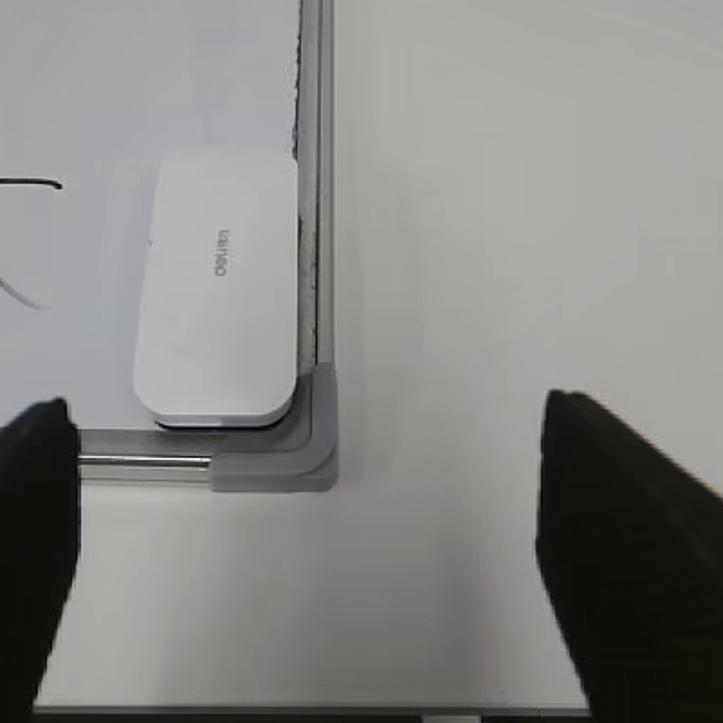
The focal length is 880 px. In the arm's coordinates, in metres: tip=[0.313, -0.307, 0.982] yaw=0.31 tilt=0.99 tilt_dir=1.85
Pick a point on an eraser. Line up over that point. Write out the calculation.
Eraser: pixel (219, 283)
Spot straight below the gripper: (272, 678)
Offset right in the picture ≈ -0.023 m
Offset up in the picture ≈ 0.143 m
Picture right, in the arm's axes = (cos(yaw), sin(yaw)) = (cos(0.31), sin(0.31)) = (0.952, 0.305)
Picture up, in the arm's axes = (-sin(yaw), cos(yaw)) = (-0.305, 0.952)
Move = offset right · picture right + offset up · picture up = -0.023 · (0.952, 0.305) + 0.143 · (-0.305, 0.952) = (-0.066, 0.129) m
New position = tip + move = (0.313, -0.307) + (-0.066, 0.129) = (0.247, -0.178) m
Distance to move = √((-0.066)² + 0.129²) = 0.145 m
Lined up already (within 0.02 m)? 0.145 ≥ 0.02, so no
